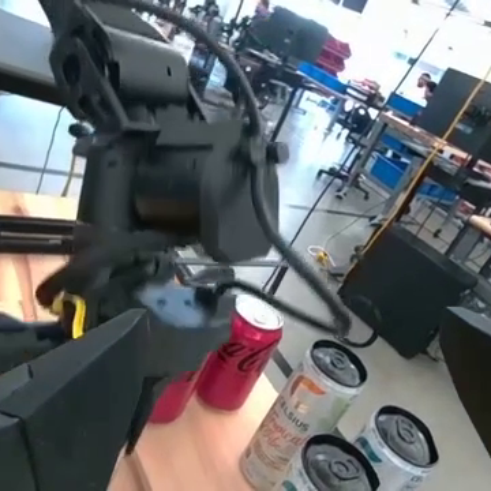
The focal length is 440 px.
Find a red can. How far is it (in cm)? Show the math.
Position in the image: (236, 366)
Endpoints: (216, 407), (265, 304)
Size in pixels = √((265 - 216)² + (407 - 304)²) = 114 px
True size ≈ 12.5 cm
Depth = focal length · true size / size in pixels = 440 · 12.5 / 114 = 48.2 cm
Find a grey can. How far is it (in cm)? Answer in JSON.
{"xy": [330, 468], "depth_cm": 28.3}
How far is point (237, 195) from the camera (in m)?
0.23
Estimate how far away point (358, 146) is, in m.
4.87
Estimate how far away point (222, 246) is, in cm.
22.6
